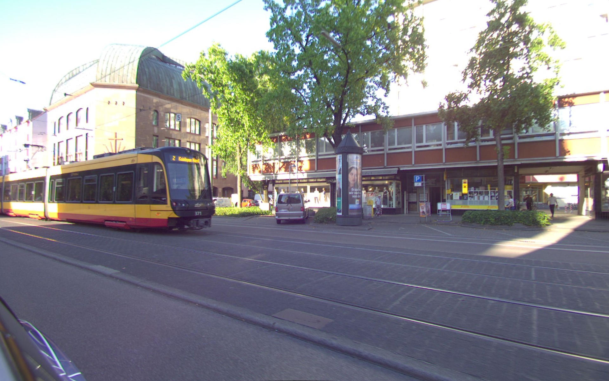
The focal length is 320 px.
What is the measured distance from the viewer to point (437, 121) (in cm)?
2420

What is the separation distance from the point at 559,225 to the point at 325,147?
715 inches

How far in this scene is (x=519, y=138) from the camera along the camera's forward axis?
21.7m

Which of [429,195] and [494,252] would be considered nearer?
[494,252]

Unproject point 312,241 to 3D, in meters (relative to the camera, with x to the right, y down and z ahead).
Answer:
(0.45, 1.71, 10.79)

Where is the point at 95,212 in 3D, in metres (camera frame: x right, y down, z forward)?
(-9.48, 1.06, 14.68)

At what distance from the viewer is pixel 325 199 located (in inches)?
1287

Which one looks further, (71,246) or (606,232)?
(606,232)

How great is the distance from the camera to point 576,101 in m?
19.8

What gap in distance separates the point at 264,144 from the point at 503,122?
1869 centimetres

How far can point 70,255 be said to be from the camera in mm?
7825

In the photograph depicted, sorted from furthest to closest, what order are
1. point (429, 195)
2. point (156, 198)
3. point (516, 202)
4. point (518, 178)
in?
point (429, 195) → point (518, 178) → point (516, 202) → point (156, 198)

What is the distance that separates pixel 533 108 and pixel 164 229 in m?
20.0

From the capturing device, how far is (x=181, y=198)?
1107 centimetres

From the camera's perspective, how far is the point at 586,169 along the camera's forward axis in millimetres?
24664

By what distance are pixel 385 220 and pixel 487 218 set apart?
6.72m

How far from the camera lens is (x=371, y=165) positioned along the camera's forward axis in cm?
2707

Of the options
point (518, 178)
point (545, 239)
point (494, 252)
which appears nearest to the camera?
point (494, 252)

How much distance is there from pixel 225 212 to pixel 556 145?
21.1m

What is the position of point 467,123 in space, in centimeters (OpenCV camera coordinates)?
(1042, -397, 1970)

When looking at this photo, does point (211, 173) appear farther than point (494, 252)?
Yes

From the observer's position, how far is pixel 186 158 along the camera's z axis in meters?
11.8

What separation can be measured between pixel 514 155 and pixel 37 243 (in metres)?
25.8
